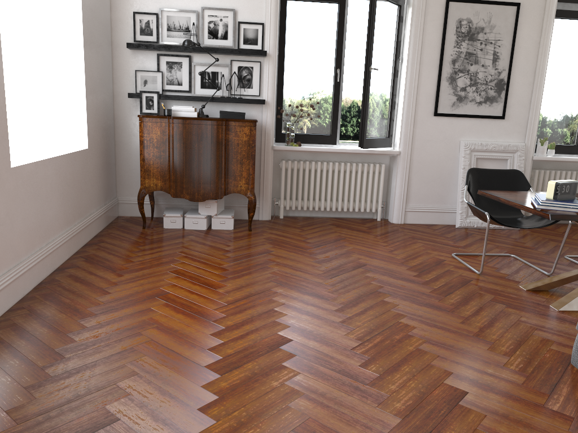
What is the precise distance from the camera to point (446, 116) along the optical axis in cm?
605

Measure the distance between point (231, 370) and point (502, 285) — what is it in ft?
8.47

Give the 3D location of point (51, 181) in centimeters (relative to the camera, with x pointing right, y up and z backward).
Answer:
(-185, 35, -388)

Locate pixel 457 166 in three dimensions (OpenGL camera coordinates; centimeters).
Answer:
(209, 76, -620)

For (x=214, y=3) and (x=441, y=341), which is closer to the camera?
(x=441, y=341)

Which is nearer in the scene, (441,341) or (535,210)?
(441,341)

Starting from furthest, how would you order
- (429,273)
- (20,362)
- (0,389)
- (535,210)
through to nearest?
(429,273) → (535,210) → (20,362) → (0,389)

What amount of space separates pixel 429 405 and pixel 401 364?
39cm

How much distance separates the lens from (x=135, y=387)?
2.38m

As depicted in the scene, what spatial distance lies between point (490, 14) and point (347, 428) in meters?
5.37

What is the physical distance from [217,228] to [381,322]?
9.02 feet

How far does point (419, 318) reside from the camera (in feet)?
11.0

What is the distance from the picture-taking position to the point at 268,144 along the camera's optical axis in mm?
5911

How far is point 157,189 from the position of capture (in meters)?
5.31

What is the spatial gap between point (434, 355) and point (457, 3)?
454 centimetres

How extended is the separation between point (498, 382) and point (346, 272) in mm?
1834

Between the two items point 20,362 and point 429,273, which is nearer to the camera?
point 20,362

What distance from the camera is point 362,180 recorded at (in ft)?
20.9

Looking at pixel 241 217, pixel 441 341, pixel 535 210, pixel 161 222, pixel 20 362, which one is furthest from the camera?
pixel 241 217

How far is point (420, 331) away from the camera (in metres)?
3.14

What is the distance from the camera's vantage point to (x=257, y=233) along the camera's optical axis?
17.9ft

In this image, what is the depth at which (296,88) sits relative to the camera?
609 cm

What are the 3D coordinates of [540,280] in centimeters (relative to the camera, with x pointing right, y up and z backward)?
(203, -43, -405)
